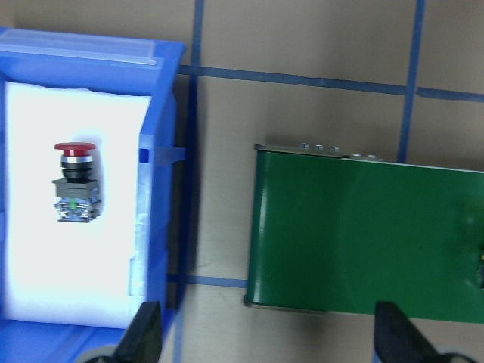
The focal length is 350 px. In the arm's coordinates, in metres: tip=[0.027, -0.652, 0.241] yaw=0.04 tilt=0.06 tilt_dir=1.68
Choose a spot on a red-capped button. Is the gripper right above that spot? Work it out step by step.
Red-capped button: pixel (72, 149)
Going straight down, the gripper lands at: (259, 231)
Offset right in the image ≈ -0.177 m
Offset up in the image ≈ 0.083 m
Image right, in the arm's axes = (cos(yaw), sin(yaw)) = (cos(0.04), sin(0.04)) = (0.999, 0.040)
Image up, in the arm's axes = (-sin(yaw), cos(yaw)) = (-0.040, 0.999)
Move = offset right × image right + offset up × image up = -0.177 × (0.999, 0.040) + 0.083 × (-0.040, 0.999) = (-0.180, 0.076) m
Target = tip + move = (0.027, -0.652) + (-0.180, 0.076) = (-0.153, -0.576) m
Distance to move = √((-0.180)² + 0.076²) = 0.195 m
Lined up (within 0.02 m)? 0.195 ≥ 0.02, so no
